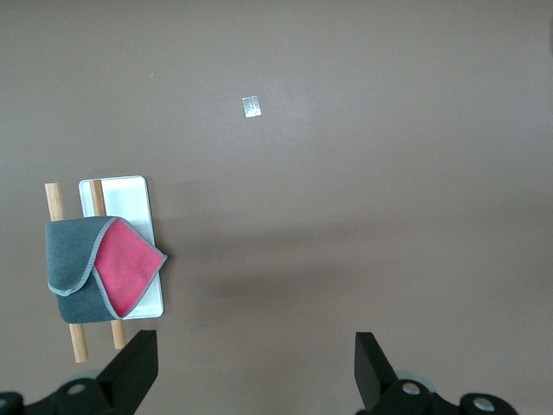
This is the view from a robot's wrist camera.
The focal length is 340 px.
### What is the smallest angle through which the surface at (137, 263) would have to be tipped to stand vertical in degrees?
25

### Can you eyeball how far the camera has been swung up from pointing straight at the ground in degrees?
7

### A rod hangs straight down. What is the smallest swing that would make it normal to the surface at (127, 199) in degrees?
2

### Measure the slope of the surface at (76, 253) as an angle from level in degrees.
16

